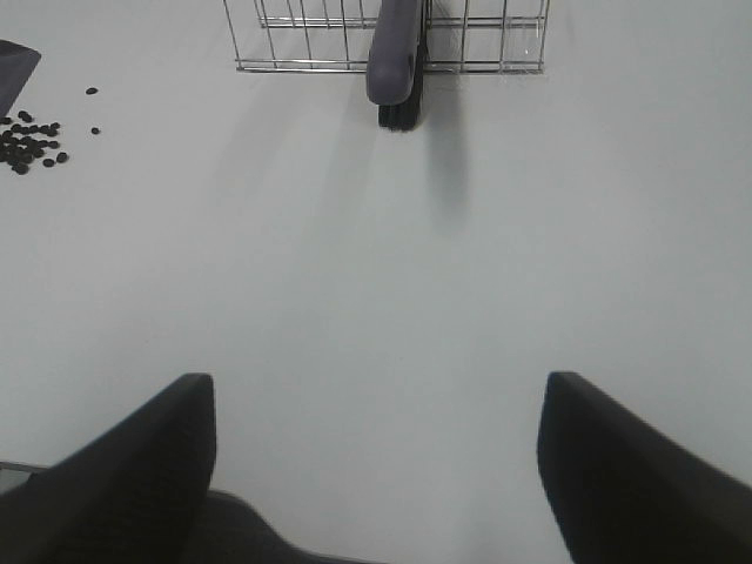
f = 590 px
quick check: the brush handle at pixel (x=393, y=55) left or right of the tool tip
right
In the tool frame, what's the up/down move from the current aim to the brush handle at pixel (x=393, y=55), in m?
0.062 metres up
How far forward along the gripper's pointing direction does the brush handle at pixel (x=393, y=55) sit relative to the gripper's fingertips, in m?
0.269 metres
